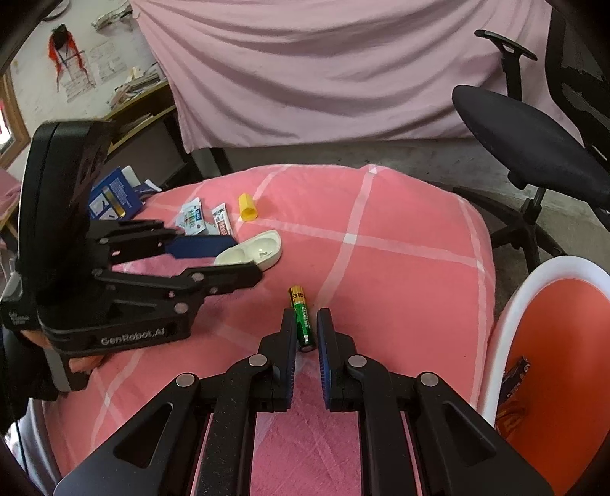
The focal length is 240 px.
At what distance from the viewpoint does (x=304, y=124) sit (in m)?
0.828

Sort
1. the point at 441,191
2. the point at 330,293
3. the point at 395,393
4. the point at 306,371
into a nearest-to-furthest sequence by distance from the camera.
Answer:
the point at 395,393, the point at 306,371, the point at 330,293, the point at 441,191

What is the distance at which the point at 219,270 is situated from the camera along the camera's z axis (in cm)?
13.3

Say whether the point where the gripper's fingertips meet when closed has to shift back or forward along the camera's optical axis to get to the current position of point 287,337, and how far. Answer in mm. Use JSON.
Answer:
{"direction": "back", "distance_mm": 38}

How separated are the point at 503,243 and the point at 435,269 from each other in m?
0.628

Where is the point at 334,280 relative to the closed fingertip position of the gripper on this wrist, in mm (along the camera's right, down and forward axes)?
(19, -20, 15)

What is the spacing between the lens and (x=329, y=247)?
0.540 feet

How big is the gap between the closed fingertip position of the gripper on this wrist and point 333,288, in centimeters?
2.6

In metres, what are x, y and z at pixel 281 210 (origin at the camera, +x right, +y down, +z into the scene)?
(-0.019, -0.039, 0.205)

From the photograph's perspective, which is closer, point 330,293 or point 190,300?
point 190,300

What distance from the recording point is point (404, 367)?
97 millimetres

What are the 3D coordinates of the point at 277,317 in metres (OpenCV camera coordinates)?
(-0.015, 0.037, 0.134)

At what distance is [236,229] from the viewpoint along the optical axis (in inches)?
7.98

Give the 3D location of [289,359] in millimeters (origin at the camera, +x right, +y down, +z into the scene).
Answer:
(-5, 38, 79)

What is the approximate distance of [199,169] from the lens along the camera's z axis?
1344 mm

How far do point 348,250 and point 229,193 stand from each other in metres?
0.154

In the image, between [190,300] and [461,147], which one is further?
[461,147]

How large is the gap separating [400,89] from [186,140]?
0.950 m

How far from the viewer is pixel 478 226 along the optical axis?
0.549ft

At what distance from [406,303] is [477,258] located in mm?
74

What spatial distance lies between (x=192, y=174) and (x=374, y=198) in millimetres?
1466

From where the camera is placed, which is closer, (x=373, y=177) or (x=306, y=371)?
(x=306, y=371)

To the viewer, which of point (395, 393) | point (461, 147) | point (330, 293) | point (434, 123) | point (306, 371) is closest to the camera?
point (395, 393)

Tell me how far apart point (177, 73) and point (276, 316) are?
115.3cm

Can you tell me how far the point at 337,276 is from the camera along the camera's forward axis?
5.75 inches

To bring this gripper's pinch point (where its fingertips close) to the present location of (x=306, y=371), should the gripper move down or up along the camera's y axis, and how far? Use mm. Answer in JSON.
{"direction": "down", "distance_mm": 22}

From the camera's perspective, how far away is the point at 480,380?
0.282ft
